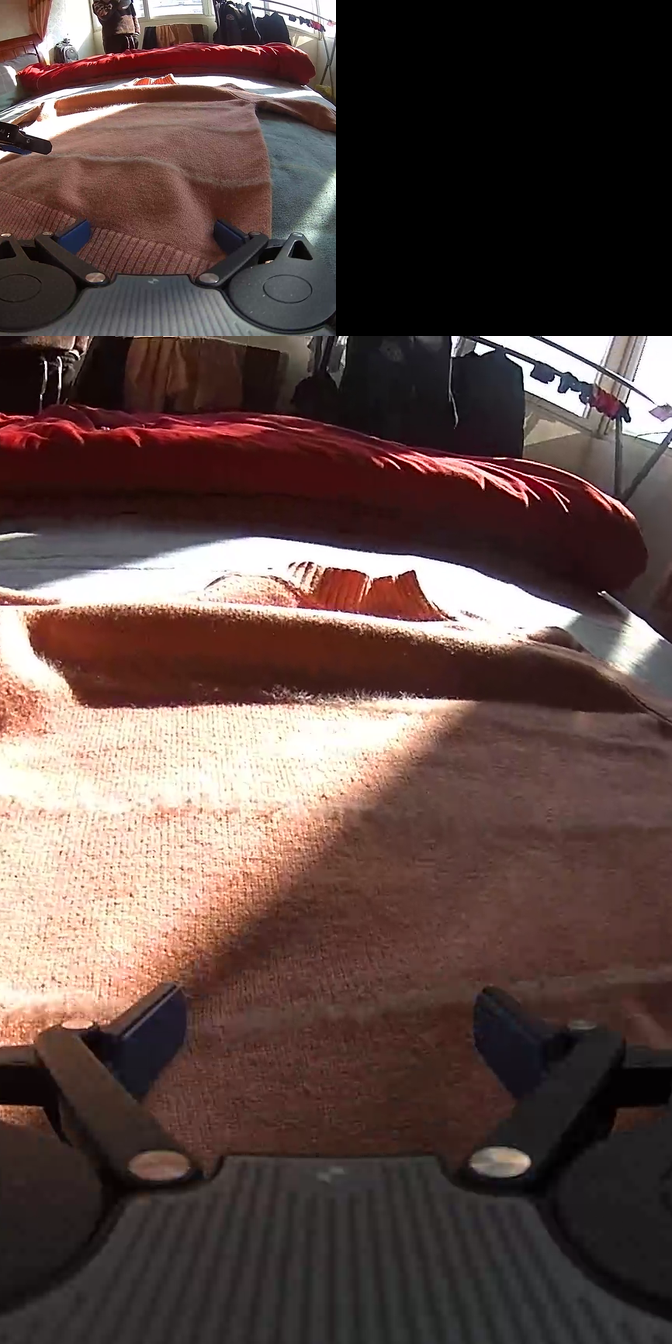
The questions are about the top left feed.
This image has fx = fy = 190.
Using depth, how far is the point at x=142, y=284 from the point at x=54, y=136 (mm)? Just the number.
314

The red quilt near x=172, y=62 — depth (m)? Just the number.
0.771

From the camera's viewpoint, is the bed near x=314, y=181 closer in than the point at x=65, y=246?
No.

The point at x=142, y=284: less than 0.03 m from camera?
No.

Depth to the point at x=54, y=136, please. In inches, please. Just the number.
11.3

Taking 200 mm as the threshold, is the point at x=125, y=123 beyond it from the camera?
Yes.

